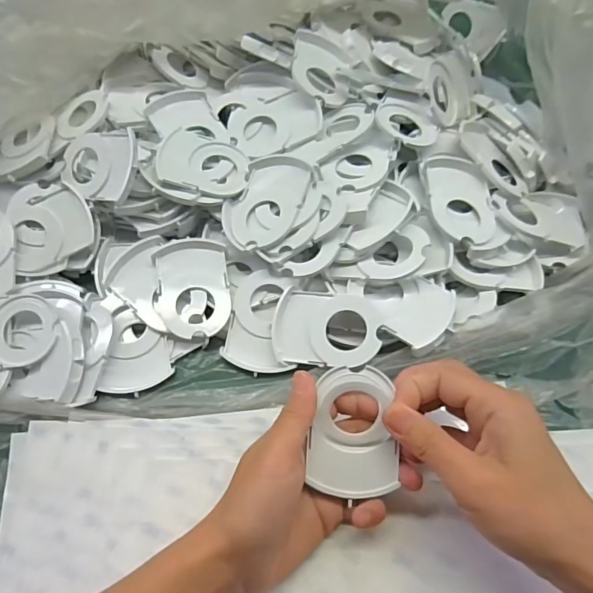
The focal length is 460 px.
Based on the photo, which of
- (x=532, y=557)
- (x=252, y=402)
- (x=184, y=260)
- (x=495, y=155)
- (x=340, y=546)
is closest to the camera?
(x=532, y=557)

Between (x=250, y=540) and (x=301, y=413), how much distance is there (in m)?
0.072

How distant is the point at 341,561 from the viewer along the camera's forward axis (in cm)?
27.2

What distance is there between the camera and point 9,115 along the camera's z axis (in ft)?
1.235

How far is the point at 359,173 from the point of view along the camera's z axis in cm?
37.6

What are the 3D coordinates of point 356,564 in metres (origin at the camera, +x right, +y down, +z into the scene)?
(0.036, 0.163, 0.271)

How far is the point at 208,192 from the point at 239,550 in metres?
0.265

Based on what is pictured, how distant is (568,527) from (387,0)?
0.487 m

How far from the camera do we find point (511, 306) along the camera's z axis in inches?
13.93

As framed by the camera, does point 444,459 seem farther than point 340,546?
No

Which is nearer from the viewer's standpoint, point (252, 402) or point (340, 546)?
point (340, 546)

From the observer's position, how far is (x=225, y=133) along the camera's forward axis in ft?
1.340

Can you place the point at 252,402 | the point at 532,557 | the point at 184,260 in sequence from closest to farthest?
the point at 532,557 < the point at 252,402 < the point at 184,260

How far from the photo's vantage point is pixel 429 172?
38.2 centimetres

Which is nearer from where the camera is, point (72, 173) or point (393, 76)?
point (72, 173)

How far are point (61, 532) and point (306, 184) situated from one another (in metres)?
0.296

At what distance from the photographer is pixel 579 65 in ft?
1.182

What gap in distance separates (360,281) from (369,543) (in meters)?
0.179

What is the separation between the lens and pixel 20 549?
26.9cm

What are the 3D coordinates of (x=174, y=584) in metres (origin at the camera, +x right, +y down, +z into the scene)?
(-0.062, 0.147, 0.222)

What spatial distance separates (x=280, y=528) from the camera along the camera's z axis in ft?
0.775

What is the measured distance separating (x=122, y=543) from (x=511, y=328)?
0.305 m

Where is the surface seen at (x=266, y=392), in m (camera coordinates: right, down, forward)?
(-0.022, 0.070, 0.330)
